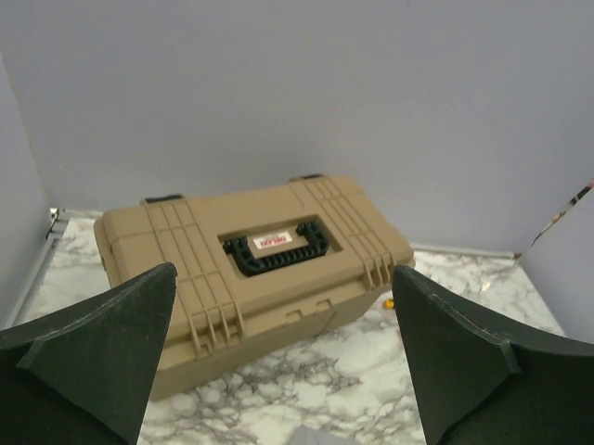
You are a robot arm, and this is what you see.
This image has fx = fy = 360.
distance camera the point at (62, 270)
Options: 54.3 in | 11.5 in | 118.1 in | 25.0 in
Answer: 25.0 in
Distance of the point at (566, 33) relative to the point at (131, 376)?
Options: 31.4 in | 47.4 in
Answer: 31.4 in
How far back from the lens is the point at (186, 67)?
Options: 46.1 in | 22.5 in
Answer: 22.5 in
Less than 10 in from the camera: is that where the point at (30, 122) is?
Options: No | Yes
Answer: No
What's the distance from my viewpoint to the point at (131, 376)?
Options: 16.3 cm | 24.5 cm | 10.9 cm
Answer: 10.9 cm
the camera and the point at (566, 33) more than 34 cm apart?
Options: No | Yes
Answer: Yes
